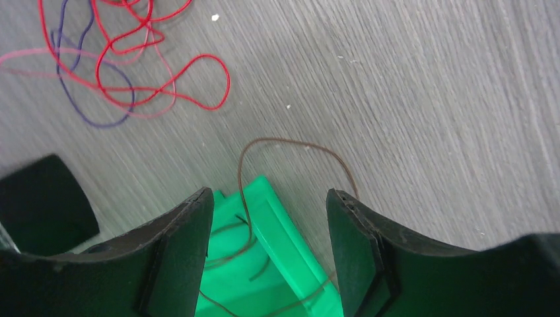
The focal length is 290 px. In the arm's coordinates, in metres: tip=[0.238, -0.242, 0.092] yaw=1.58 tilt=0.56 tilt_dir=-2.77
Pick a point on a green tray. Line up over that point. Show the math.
Green tray: pixel (251, 294)
Where the gripper would land: (297, 148)
Error right in the image ≈ -0.041 m
Error up in the image ≈ -0.151 m
Image right, in the arm's axes = (cos(yaw), sin(yaw)) = (cos(1.58), sin(1.58)) = (-0.009, 1.000)
Image up, in the arm's axes = (-sin(yaw), cos(yaw)) = (-1.000, -0.009)
Move = error right × image right + error up × image up = -0.041 × (-0.009, 1.000) + (-0.151) × (-1.000, -0.009) = (0.151, -0.040) m
Goal = tip + move = (0.238, -0.242) + (0.151, -0.040) = (0.389, -0.282) m
Distance to move = √(0.151² + (-0.040)²) = 0.156 m
Lined up before the move (within 0.02 m)? 0.156 ≥ 0.02, so no
